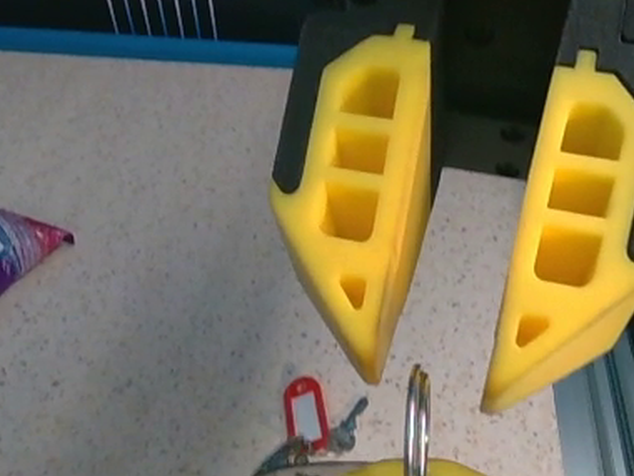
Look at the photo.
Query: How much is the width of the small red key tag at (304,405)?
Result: 0.9 in.
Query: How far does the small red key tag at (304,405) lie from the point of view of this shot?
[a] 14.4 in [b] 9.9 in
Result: a
